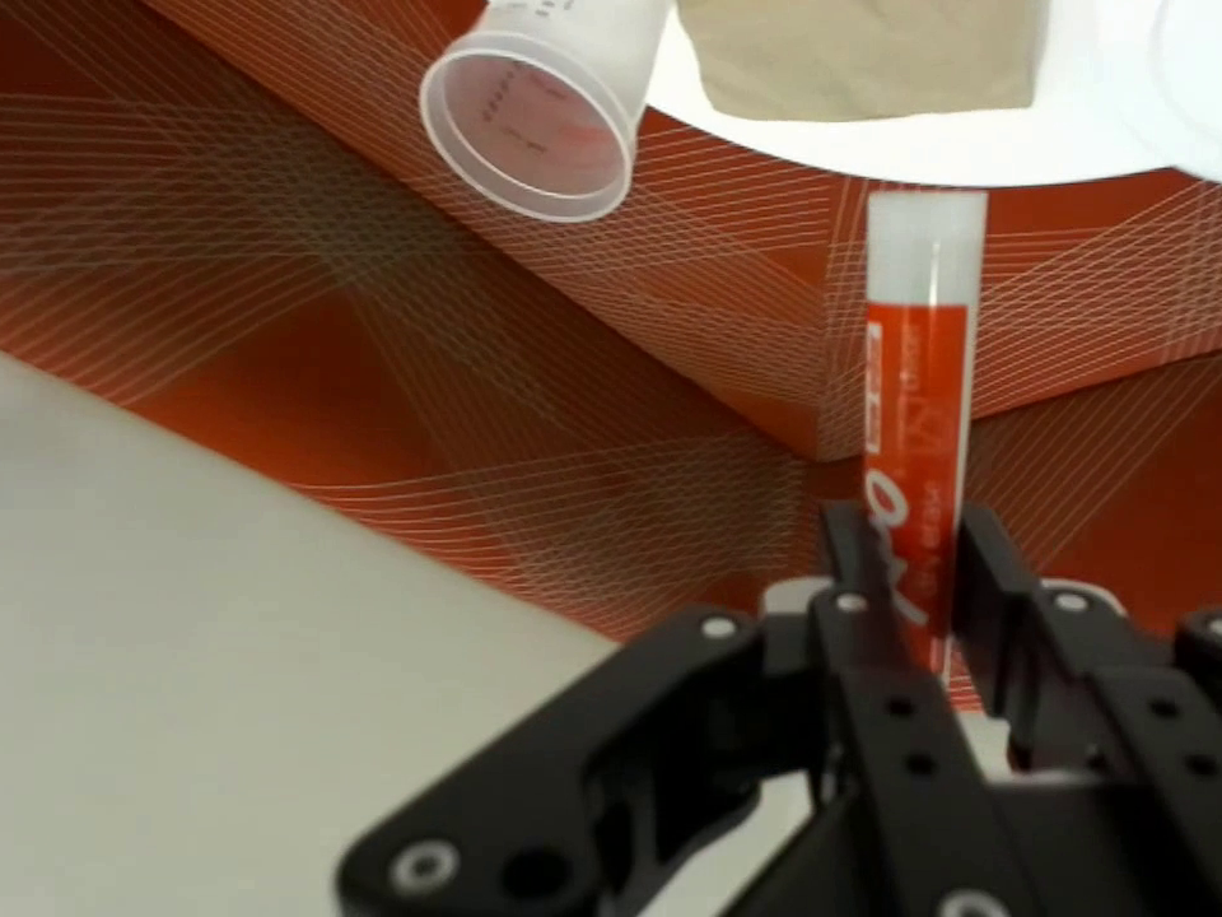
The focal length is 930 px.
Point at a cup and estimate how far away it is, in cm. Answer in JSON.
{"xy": [498, 106], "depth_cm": 42.3}
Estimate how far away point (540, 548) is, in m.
1.126
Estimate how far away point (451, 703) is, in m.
1.255
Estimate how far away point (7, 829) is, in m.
0.921
